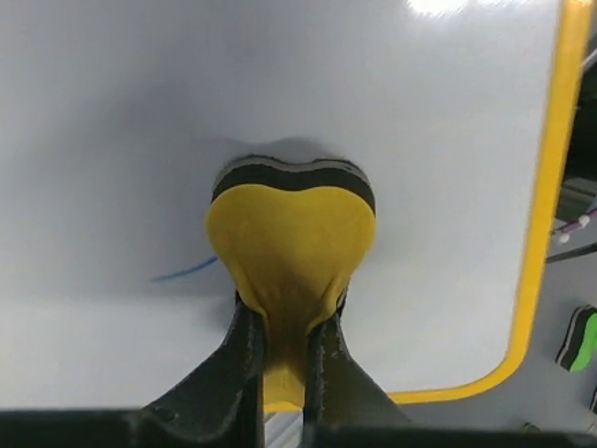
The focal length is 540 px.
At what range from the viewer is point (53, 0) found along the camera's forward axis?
121 mm

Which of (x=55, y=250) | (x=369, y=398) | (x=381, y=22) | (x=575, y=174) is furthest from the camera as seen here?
(x=575, y=174)

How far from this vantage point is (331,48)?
0.12 metres

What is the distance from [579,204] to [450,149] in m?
0.41

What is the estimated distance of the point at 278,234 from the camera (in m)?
0.12

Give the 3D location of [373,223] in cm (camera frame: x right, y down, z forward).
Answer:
(1.8, 0.0, 12.5)

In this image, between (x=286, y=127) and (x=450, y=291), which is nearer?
(x=286, y=127)

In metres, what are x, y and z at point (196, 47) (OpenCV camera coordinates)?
(-0.023, -0.040, 0.126)

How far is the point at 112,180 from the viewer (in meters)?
0.14

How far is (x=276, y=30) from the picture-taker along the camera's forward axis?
0.12m

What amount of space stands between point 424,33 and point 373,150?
1.16 inches

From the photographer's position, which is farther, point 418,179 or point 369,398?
point 418,179

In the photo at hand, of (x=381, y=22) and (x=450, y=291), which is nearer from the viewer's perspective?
(x=381, y=22)

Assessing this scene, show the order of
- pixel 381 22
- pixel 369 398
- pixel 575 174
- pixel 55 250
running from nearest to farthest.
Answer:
pixel 369 398, pixel 381 22, pixel 55 250, pixel 575 174

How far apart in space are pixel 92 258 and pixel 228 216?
0.168 ft

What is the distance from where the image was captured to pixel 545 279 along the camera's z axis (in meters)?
0.51

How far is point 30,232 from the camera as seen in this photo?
0.15m

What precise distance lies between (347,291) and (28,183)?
9.1 centimetres

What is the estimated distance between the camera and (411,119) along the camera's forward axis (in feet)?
0.43

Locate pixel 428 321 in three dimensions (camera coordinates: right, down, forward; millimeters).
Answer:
(40, 30, 161)

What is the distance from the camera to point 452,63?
12.4 centimetres

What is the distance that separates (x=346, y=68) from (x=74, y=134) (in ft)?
0.23

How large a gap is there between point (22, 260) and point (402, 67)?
116mm
